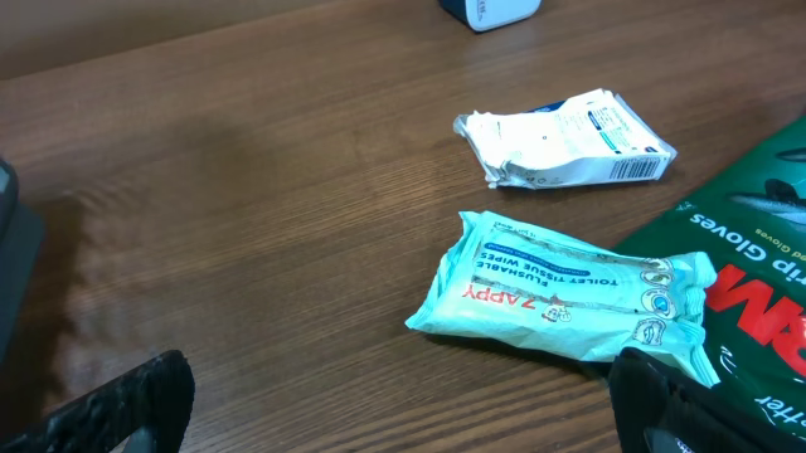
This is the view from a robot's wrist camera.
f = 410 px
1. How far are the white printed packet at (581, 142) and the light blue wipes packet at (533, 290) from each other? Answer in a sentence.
The segment joining the white printed packet at (581, 142) and the light blue wipes packet at (533, 290) has a length of 13.0 centimeters.
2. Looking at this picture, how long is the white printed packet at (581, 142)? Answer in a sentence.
Physically, the white printed packet at (581, 142) is about 11.8 centimeters in length.
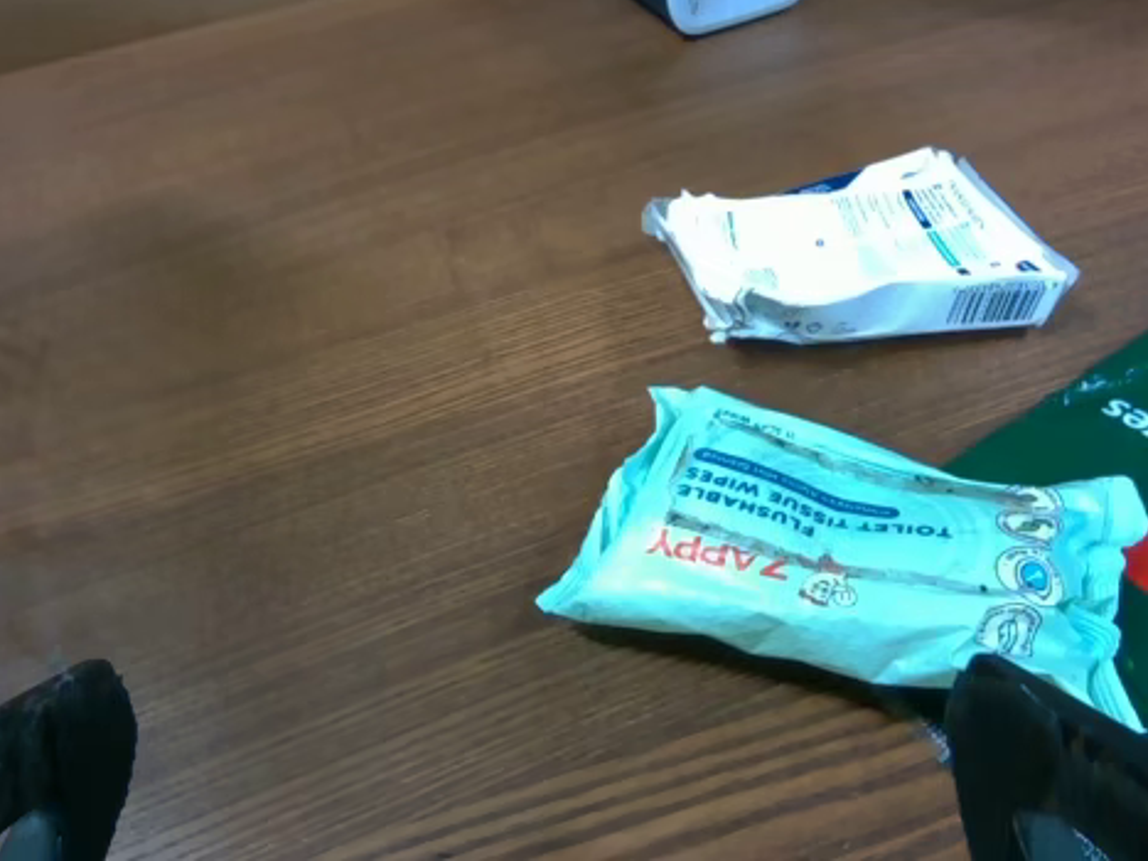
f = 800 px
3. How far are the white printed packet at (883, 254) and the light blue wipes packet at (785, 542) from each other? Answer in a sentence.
The segment joining the white printed packet at (883, 254) and the light blue wipes packet at (785, 542) has a length of 12.6 centimeters.
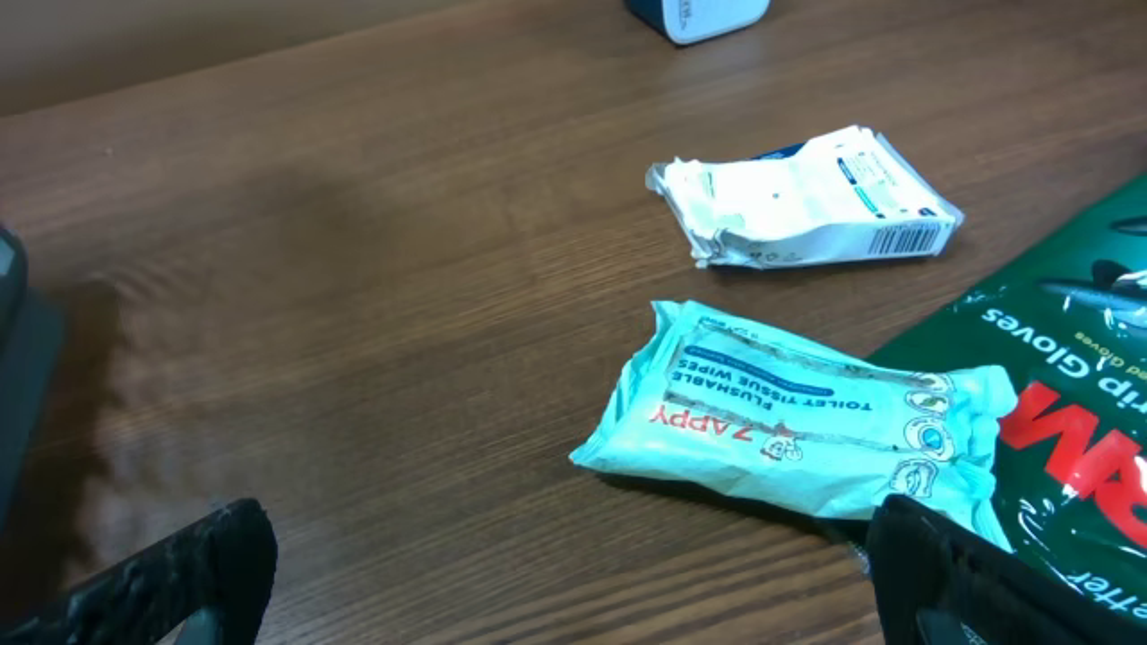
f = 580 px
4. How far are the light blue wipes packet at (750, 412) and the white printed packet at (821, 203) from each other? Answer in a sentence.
The segment joining the light blue wipes packet at (750, 412) and the white printed packet at (821, 203) has a length of 12.7 centimeters.
